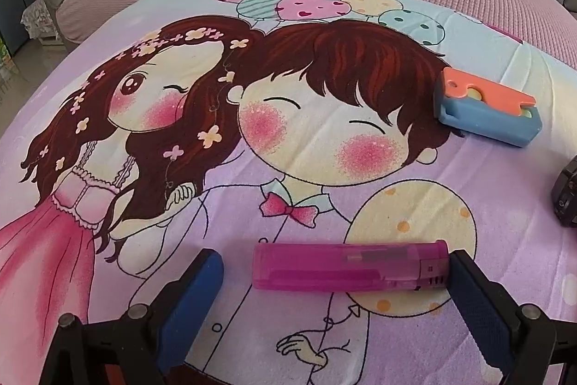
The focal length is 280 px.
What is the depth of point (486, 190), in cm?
12.9
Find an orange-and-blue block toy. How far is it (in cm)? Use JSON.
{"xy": [488, 113], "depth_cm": 13.6}
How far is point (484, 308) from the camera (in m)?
0.075
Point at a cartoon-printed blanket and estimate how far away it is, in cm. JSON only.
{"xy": [103, 152], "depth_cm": 12.9}
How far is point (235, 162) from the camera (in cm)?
13.3
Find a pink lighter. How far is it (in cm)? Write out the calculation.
Location: (349, 267)
Edges: (350, 244), (350, 292)
Apparent span = 292 - 244 = 48 px
Actual span ≈ 1.9 cm
Distance = focal length * actual span / apparent span = 280 * 1.9 / 48 = 11.1 cm
